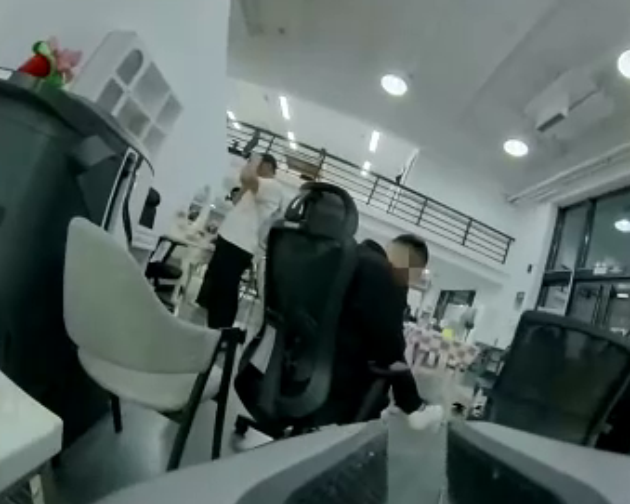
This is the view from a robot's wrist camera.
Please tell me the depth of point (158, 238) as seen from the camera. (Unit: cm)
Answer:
Roughly 256.7 centimetres from the viewpoint.
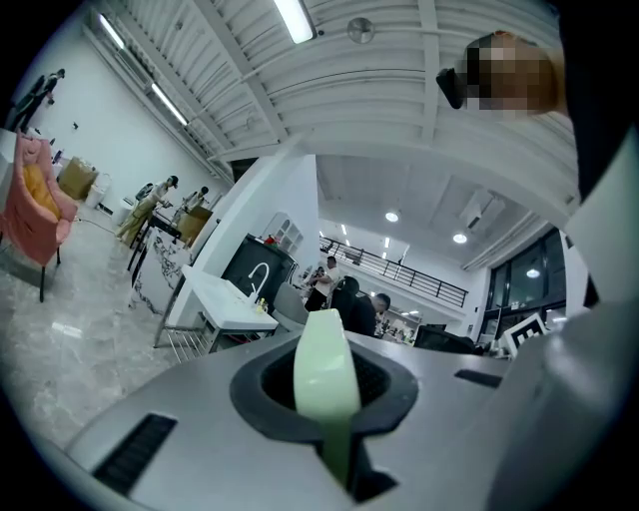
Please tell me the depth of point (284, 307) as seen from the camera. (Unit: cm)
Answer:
Roughly 127.9 centimetres from the viewpoint.
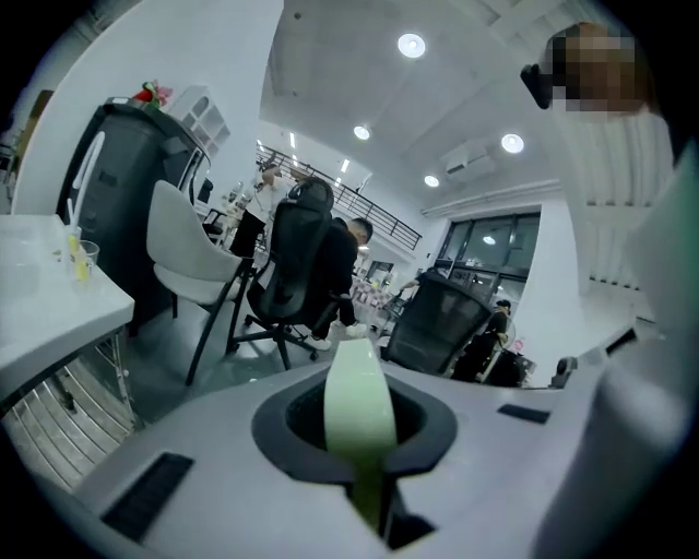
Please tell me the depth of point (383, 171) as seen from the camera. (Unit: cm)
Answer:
Roughly 556.7 centimetres from the viewpoint.
